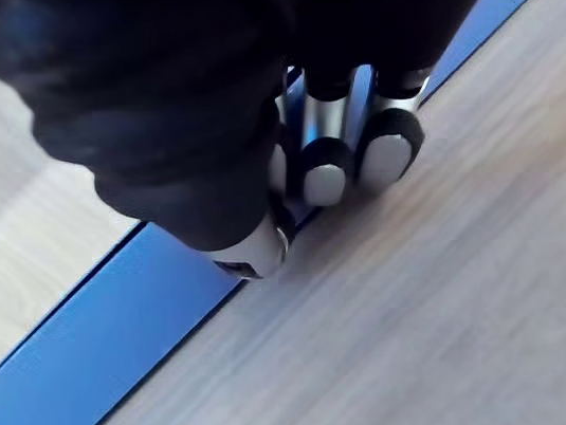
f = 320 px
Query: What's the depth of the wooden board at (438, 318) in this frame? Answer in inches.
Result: 3.2
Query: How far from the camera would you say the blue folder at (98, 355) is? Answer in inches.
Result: 5.0
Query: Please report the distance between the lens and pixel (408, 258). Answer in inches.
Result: 3.9
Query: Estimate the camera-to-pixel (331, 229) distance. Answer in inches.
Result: 5.1
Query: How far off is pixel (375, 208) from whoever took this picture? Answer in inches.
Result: 4.8
